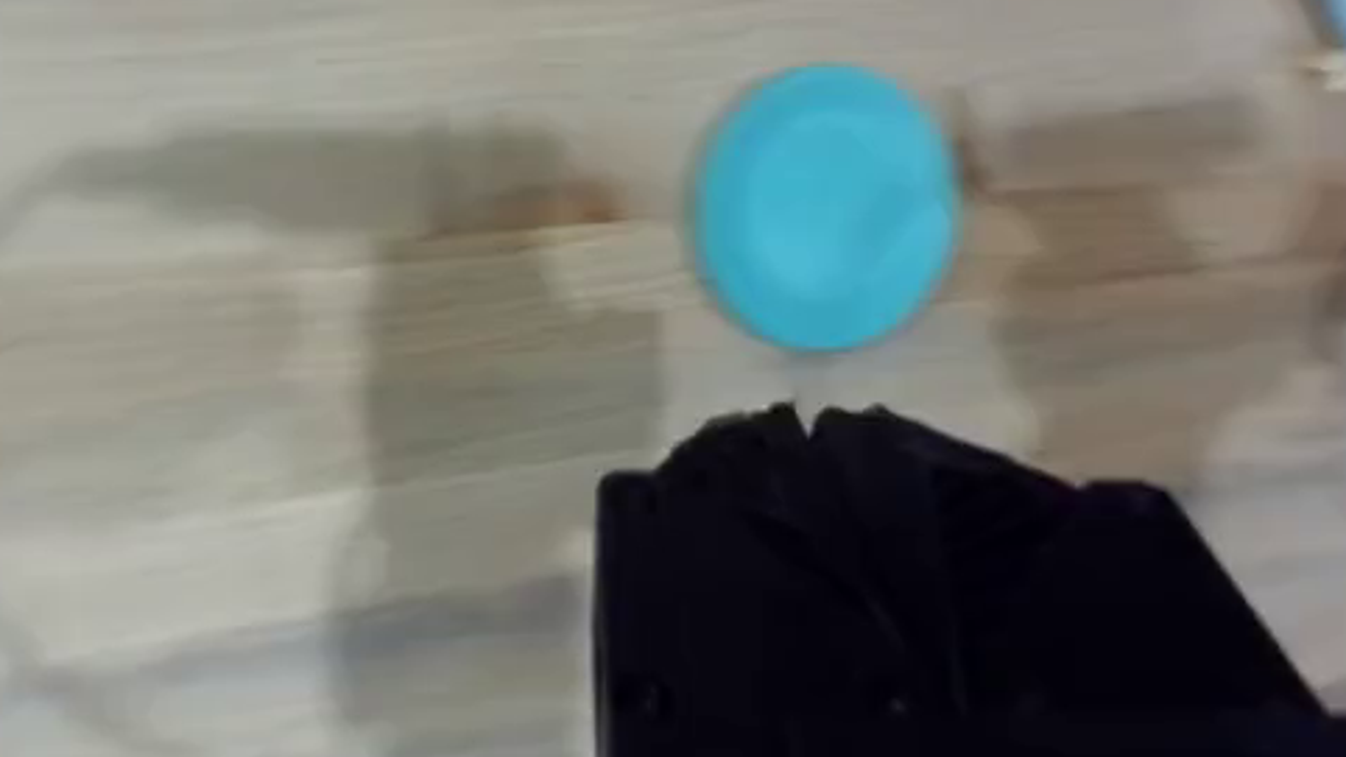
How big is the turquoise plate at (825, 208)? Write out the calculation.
Physical span ~ 11.5 cm
Edge pixels: (822, 68), (822, 350)
Span in pixels = 350 - 68 = 282 px
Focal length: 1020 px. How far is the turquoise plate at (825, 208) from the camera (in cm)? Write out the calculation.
Depth = focal length * physical span / span in pixels = 1020 * 11.5 / 282 = 41.6 cm
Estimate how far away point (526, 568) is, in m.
0.406
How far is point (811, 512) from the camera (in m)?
0.160
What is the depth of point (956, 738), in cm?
10.9
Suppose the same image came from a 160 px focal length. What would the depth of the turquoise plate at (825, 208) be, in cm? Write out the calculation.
Depth = focal length * physical span / span in pixels = 160 * 11.5 / 282 = 6.5 cm
